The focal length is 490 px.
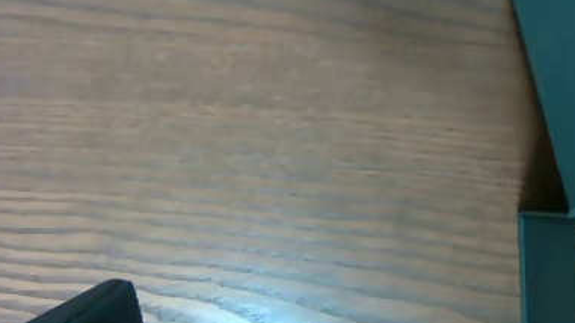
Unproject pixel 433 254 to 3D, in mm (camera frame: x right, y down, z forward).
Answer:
(97, 61, 317)

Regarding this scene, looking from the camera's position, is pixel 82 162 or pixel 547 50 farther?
pixel 82 162

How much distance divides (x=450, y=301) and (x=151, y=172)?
0.22 meters

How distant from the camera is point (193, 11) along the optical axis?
0.35m

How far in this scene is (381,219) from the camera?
0.32 metres

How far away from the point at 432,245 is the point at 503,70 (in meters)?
0.13

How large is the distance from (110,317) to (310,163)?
0.801 ft

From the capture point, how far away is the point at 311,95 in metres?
0.34

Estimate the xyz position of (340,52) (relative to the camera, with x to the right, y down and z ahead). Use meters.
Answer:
(0.037, -0.076, 0.334)

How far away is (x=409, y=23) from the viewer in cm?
33.0

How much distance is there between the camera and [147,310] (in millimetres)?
339

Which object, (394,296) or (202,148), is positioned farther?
(202,148)

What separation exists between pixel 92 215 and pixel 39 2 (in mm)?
154

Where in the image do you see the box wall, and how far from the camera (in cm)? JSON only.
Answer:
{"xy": [548, 314], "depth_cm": 27.7}

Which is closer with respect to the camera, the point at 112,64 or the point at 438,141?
the point at 438,141

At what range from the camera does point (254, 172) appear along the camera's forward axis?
0.34 meters

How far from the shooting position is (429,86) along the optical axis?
325 millimetres

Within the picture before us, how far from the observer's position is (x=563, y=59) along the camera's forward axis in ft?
0.93
